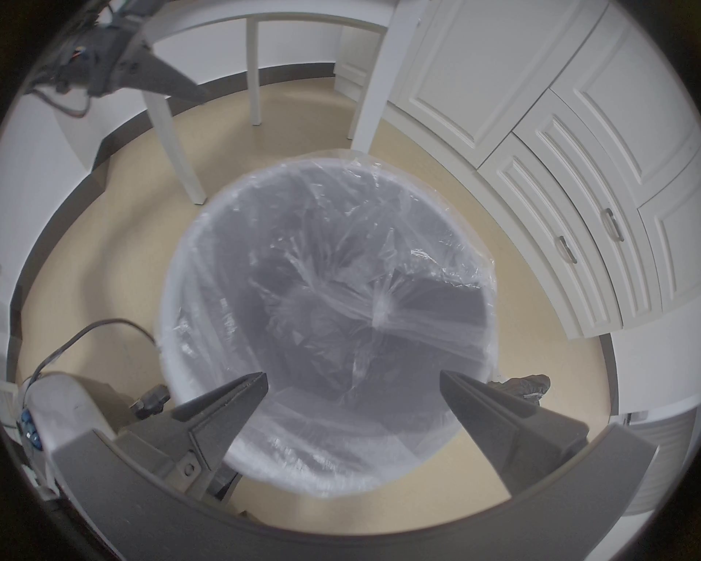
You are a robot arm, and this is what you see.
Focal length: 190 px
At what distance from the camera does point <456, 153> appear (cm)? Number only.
54.2
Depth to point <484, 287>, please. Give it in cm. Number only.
14.8
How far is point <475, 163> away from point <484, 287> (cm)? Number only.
61.8
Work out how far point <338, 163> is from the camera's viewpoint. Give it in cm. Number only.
13.5
